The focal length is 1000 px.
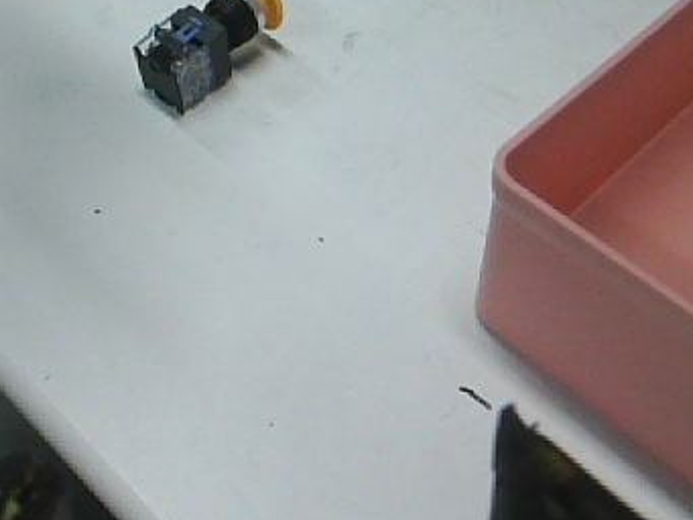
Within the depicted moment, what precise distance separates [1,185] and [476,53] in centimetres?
25.9

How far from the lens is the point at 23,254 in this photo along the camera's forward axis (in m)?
0.447

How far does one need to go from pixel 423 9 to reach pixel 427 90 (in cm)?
6.2

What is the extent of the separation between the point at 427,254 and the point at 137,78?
18.0 cm

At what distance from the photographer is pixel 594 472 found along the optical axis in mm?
417

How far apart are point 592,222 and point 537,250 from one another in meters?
0.111

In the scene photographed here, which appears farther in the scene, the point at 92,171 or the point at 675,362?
the point at 92,171

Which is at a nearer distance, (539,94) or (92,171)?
(92,171)

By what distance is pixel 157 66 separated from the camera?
0.484 m

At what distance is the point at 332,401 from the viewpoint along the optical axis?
1.384ft

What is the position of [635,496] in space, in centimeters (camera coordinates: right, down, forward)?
(11.3, 9.3, 41.2)

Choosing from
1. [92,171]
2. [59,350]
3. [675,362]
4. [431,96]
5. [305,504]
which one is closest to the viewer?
[675,362]

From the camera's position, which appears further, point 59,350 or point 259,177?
point 259,177

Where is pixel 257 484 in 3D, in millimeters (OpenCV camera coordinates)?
(-36, 89, 398)

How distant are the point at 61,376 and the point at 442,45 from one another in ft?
0.895

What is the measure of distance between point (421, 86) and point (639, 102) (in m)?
0.117

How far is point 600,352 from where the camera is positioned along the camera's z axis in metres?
0.393

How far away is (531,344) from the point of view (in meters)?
0.425

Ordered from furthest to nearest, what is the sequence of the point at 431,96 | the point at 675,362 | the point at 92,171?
the point at 431,96
the point at 92,171
the point at 675,362

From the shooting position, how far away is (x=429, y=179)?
1.620 ft

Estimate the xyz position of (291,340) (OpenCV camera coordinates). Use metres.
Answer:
(-0.024, 0.035, 0.436)

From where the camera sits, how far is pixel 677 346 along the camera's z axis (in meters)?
0.357

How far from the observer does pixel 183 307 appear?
0.440 metres
